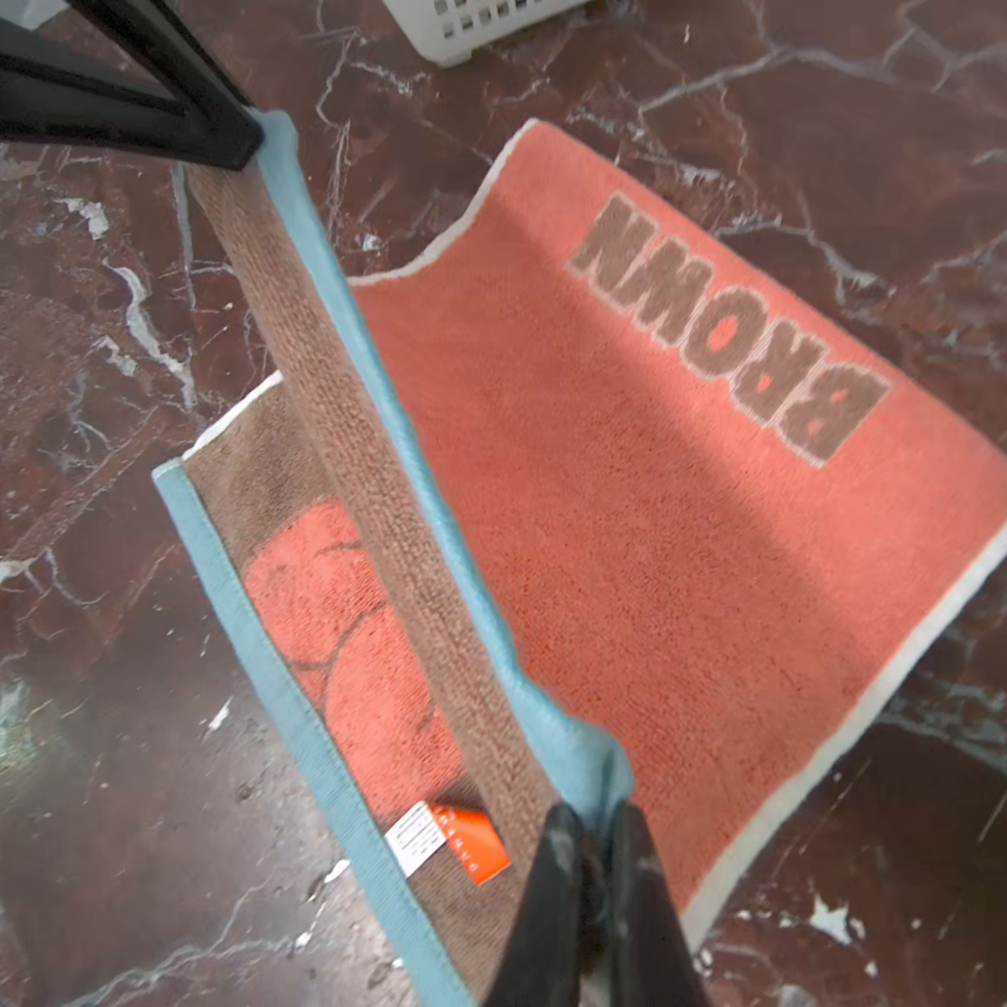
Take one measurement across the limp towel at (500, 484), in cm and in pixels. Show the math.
Real size ≈ 25.5 cm
Edges: (291, 747), (702, 231)
Size in the image = √((702 − 291)² + (747 − 231)²) = 660 px
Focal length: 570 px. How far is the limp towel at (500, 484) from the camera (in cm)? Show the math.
Distance = focal length × real size ÷ size in the image = 570 × 25.5 ÷ 660 = 22.0 cm
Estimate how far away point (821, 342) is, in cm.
22.1
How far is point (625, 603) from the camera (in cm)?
20.3
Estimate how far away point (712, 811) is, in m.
0.177
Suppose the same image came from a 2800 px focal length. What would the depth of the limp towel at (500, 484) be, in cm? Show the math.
Distance = focal length × real size ÷ size in the image = 2800 × 25.5 ÷ 660 = 108.2 cm
